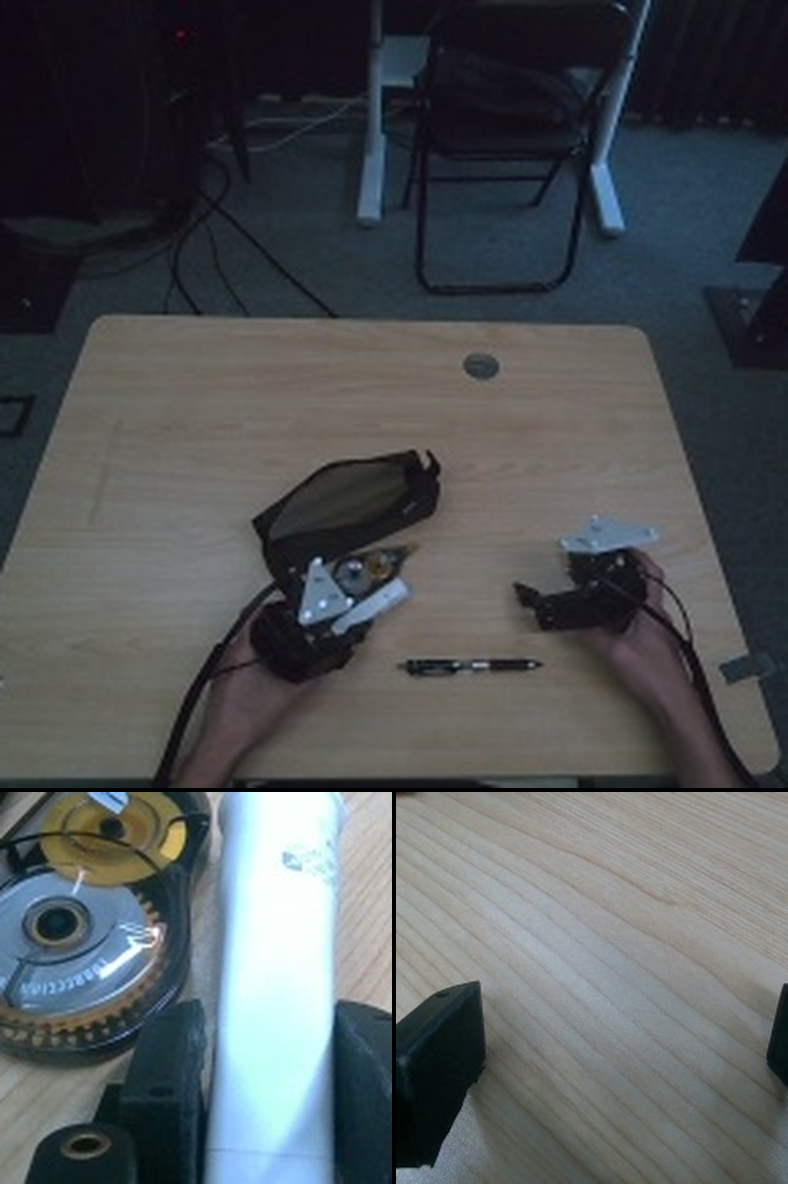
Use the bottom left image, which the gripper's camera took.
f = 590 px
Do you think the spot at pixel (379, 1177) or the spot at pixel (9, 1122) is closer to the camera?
the spot at pixel (379, 1177)
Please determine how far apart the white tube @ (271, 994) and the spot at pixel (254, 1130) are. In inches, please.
about 0.8 in
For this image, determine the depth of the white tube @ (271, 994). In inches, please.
about 3.5 in
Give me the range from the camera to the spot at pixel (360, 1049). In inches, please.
about 3.2 in
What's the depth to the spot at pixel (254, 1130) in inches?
about 3.2 in
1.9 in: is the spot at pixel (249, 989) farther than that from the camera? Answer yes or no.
yes
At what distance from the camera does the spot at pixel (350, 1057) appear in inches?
about 3.3 in
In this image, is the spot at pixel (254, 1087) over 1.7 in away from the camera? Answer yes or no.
yes
